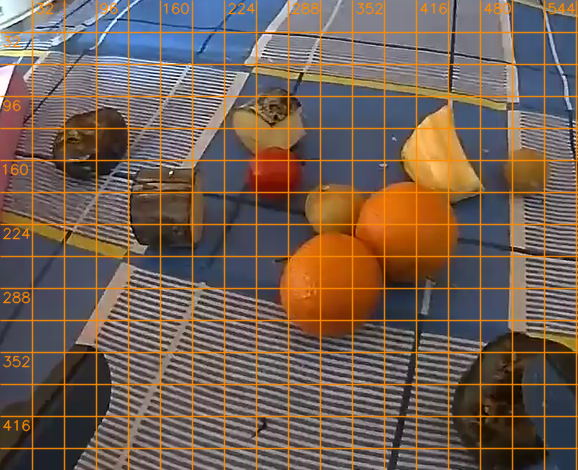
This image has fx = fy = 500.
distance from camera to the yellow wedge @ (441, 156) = 23 cm.
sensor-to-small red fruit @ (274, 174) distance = 23 cm.
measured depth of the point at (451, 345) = 19 cm.
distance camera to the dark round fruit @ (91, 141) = 25 cm.
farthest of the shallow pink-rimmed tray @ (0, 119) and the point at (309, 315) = The shallow pink-rimmed tray @ (0, 119).
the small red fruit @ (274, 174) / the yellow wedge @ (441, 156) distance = 8 cm.
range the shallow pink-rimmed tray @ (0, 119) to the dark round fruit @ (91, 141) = 7 cm.
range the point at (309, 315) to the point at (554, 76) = 25 cm.
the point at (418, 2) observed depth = 36 cm.
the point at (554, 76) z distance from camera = 29 cm.
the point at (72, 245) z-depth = 23 cm.
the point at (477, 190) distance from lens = 23 cm.
